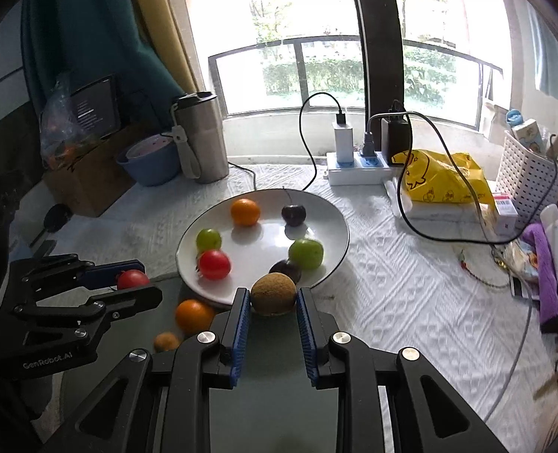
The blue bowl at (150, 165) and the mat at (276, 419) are 44.3 centimeters apart.
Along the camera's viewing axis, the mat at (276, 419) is 11.8 centimeters out.
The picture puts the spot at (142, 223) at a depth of 33.5 centimeters.
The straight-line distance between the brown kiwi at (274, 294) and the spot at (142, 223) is 31.9 centimeters.
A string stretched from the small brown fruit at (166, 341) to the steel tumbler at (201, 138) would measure 31.3 centimeters.
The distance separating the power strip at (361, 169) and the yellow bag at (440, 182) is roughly 12.4 centimeters.
